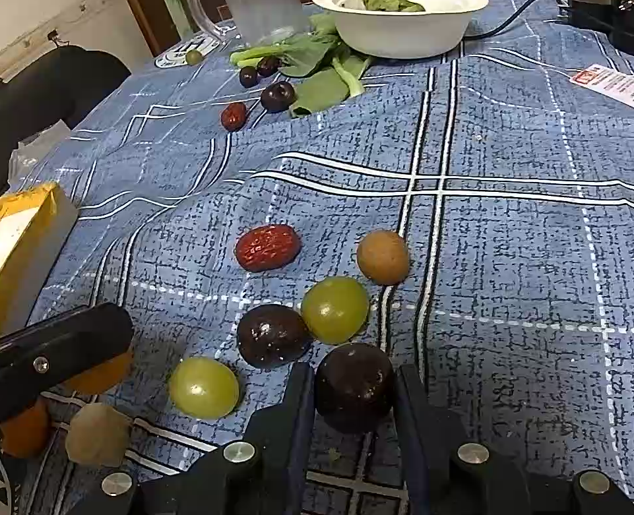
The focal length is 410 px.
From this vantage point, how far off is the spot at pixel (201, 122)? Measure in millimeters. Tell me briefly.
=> The spot at pixel (201, 122) appears at a camera distance of 336 mm.
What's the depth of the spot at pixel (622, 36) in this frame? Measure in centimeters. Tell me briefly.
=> The estimated depth of the spot at pixel (622, 36) from the camera is 25.1 cm.
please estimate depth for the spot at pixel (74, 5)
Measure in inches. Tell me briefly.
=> The spot at pixel (74, 5) appears at a camera distance of 45.5 in.
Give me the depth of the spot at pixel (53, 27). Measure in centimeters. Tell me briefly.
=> The camera sees the spot at pixel (53, 27) at a depth of 111.2 cm.
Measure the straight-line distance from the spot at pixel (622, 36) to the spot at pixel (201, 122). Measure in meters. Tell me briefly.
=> distance from the spot at pixel (622, 36) to the spot at pixel (201, 122) is roughly 0.398 m
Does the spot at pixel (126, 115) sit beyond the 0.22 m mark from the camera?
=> Yep
